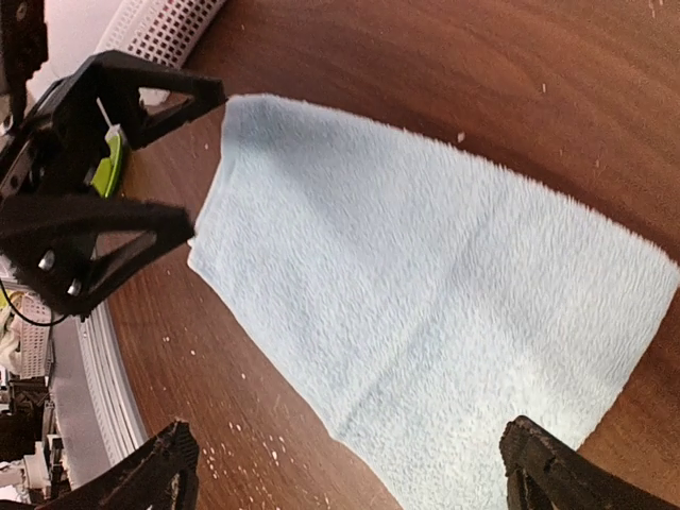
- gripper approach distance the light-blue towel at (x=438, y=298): 0.079 meters
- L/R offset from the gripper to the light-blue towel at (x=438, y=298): right by 0.041 meters
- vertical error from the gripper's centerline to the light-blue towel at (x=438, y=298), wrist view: up by 0.002 meters
